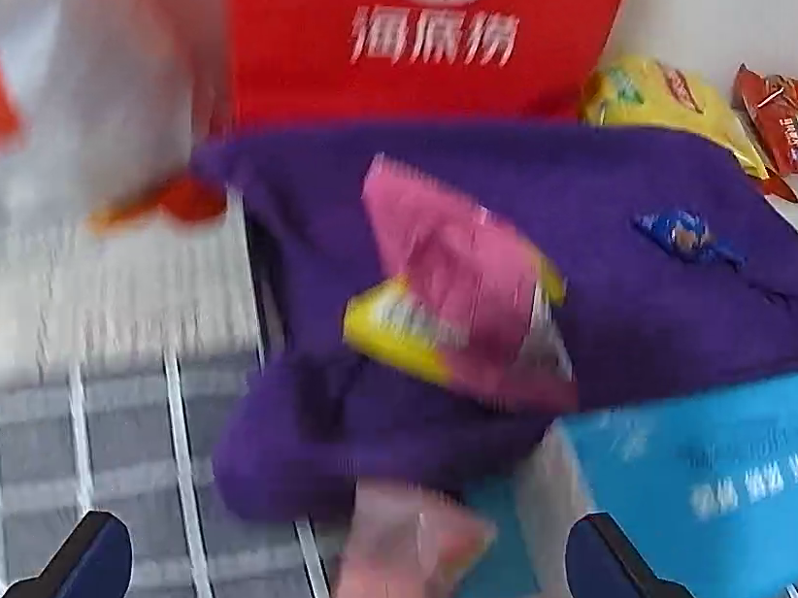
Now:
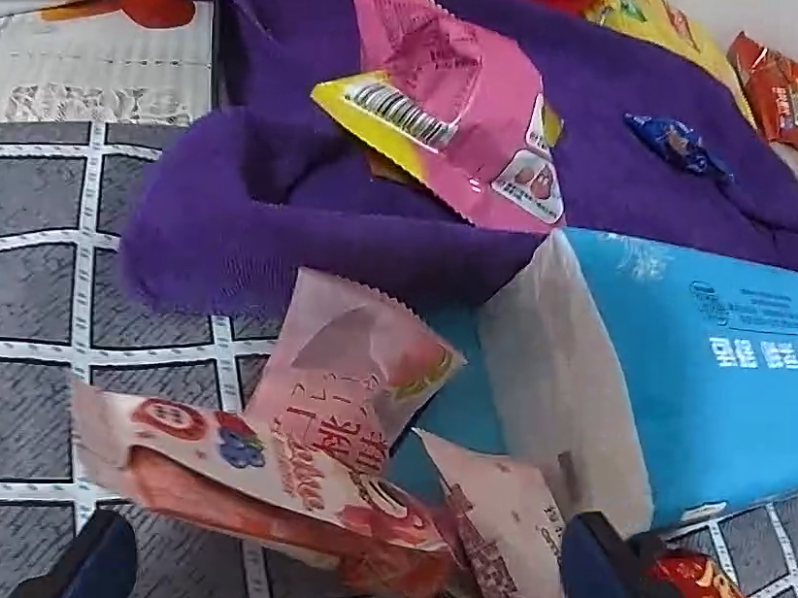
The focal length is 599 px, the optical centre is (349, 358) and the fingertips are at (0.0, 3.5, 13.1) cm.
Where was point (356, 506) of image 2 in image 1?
out of view
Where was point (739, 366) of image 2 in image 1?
[721, 511]
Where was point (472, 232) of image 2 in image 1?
[494, 426]
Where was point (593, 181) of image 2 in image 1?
[608, 300]
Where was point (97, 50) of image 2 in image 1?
[149, 265]
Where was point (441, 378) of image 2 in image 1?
[479, 551]
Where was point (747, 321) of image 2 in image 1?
[730, 459]
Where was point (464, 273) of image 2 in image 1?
[492, 456]
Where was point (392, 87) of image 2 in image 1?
[411, 295]
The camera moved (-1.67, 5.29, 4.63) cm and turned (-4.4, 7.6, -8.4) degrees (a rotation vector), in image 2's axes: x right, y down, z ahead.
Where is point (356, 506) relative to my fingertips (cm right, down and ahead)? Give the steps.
In image 1: out of view, so can't triangulate
Estimated depth ~ 11.6 cm
Right of the camera = (x - centre x) * depth / focal length = (356 - 349) * 11.6 / 599 = 0.1 cm
Down from the camera = (y - centre y) * depth / focal length = (506 - 358) * 11.6 / 599 = 2.9 cm
Offset = (right, down, depth) - fingertips = (0.1, 2.9, 11.6) - (0.0, 3.5, 13.1) = (0.1, -0.6, -1.5) cm
Would closing now pinch that exact spot? yes
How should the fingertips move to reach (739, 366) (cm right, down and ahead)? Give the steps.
In image 1: (721, 511)
Lens distortion: noticeable, but triangulation still works here
With the camera's turn undone = (721, 511) rotated by (4.4, -7.6, 8.4) degrees = (593, 497)
Disparity in x = 593 - 739 = -146 px
Pixels from centre = 593 - 349 = 244 px
Depth = (focal length * move right - pixels from centre * move ahead) / disparity = (599 * (-1.67) - 244 * 4.63) / (-146) = (-1000.33 - 1129.72) / (-146) = -2130.05 / (-146) = 14.6 cm
Right of the camera ~ 11.2 cm
Down from the camera ~ 0.2 cm
Offset = (right, down, depth) - fingertips = (11.2, 0.2, 14.6) - (0.0, 3.5, 13.1) = (11.2, -3.3, 1.5) cm
Would closing now pinch that exact spot? no
